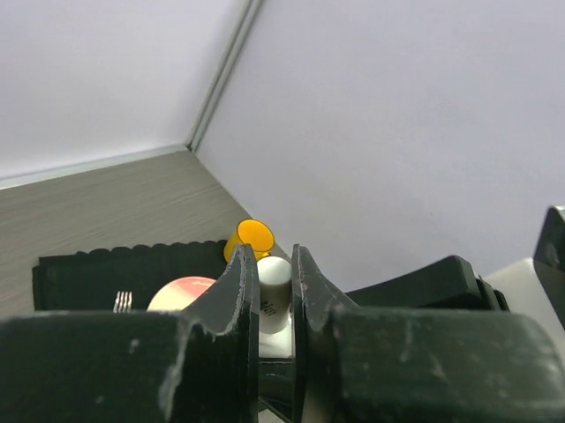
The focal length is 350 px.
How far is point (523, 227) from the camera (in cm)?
61.3
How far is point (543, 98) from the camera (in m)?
0.544
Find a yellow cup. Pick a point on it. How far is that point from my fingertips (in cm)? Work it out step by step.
Where the fingertips would meet: at (275, 255), depth ≈ 14.9 cm
Yellow cup: at (252, 233), depth ≈ 74.0 cm
Ahead = object depth − fingertip depth = 74.0 − 14.9 = 59.1 cm
Right of the fingertips ≈ -6.3 cm
Down from the fingertips ≈ 2.4 cm
Total distance = √(ahead² + right² + down²) = √(59.1² + (-6.3)² + 2.4²) = 59.5 cm
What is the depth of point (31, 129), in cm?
62.4
